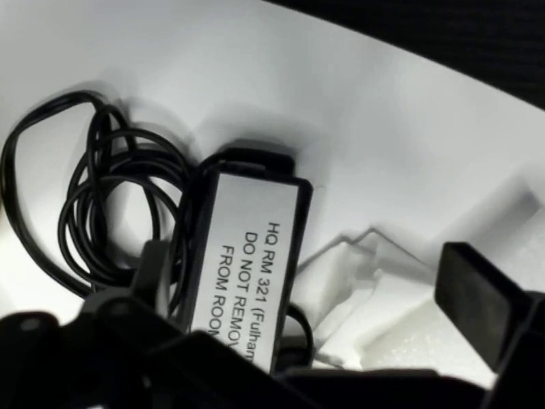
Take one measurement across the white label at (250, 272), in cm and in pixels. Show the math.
Physical size ~ 4.1 cm
Endpoints: (202, 264), (285, 279)
Size in pixels = sqrt((285 - 202)**2 + (279 - 264)**2) = 84 px
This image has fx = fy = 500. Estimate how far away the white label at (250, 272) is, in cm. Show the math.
Distance from the camera = focal length * physical size / size in pixels = 500 * 4.1 / 84 = 24.4 cm
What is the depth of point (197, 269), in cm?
23.5
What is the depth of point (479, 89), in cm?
24.1
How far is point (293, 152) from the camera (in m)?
0.254
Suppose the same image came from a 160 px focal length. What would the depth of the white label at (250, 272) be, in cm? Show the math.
Distance from the camera = focal length * physical size / size in pixels = 160 * 4.1 / 84 = 7.8 cm
